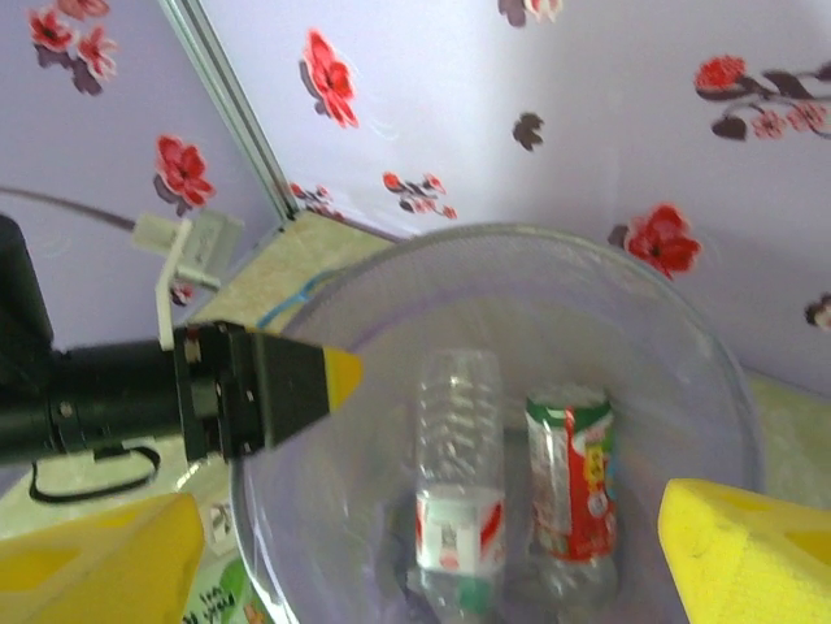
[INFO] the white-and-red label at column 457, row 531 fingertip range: 281 millimeters.
